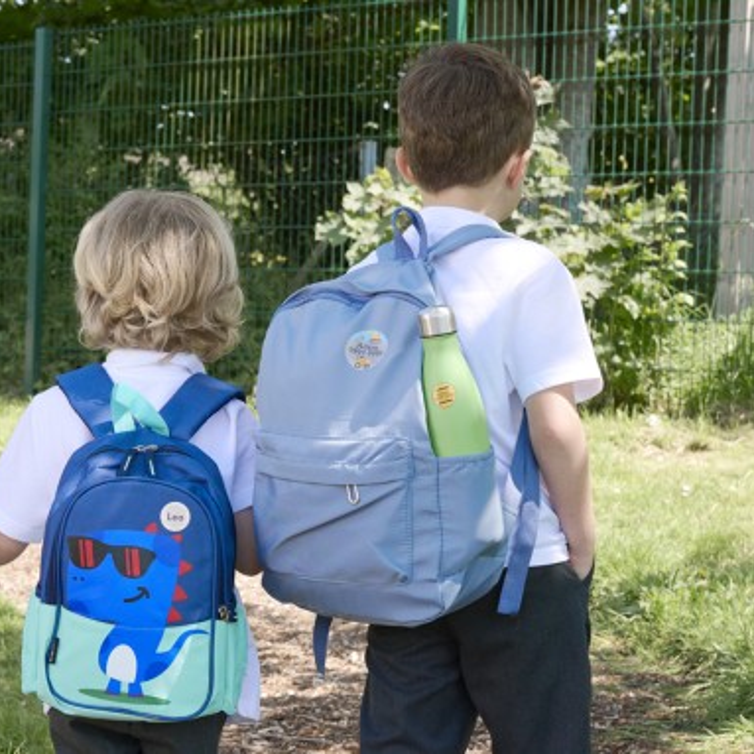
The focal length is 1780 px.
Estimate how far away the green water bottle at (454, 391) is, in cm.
248.8
